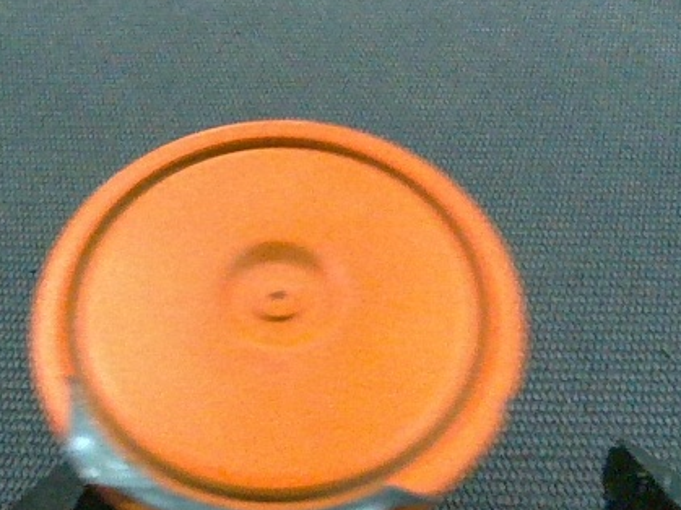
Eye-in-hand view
A gripper closing on the orange cap near column 280, row 309 needs an opening of about 4.7cm.
Relative to the camera, the orange cap near column 280, row 309 sits at a depth of 6.0cm.
